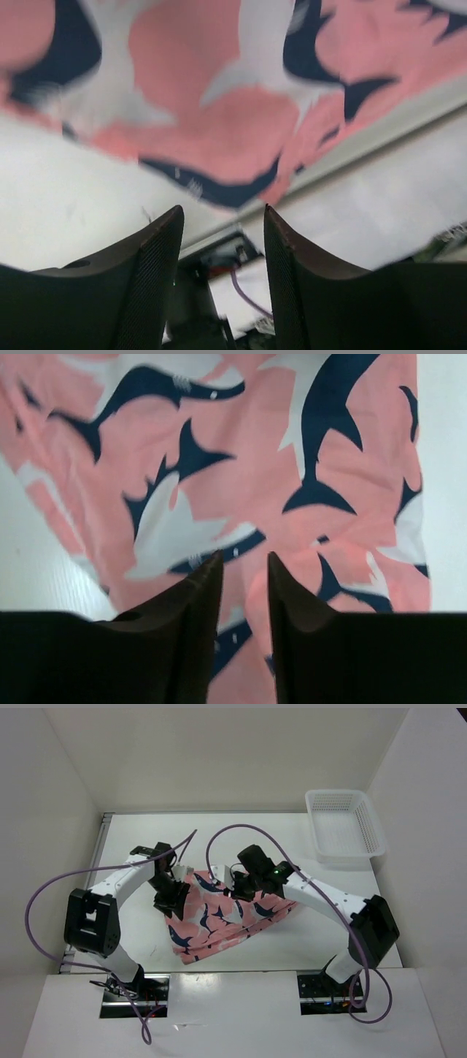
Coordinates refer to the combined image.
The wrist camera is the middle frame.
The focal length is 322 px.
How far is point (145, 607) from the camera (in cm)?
8.3
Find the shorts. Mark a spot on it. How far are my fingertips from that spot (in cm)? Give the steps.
Where the fingertips would meet: pixel (244, 558), depth ~ 14.9 cm
Shorts: pixel (234, 446), depth ~ 23.7 cm
Ahead = object depth - fingertip depth = 23.7 - 14.9 = 8.8 cm
Right of the fingertips ~ -1.1 cm
Down from the fingertips ~ -7.1 cm
Straight-line distance = sqrt(ahead**2 + right**2 + down**2) = sqrt(8.8**2 + (-1.1)**2 + (-7.1)**2) = 11.4 cm
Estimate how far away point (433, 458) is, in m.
0.298
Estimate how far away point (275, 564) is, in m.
0.135
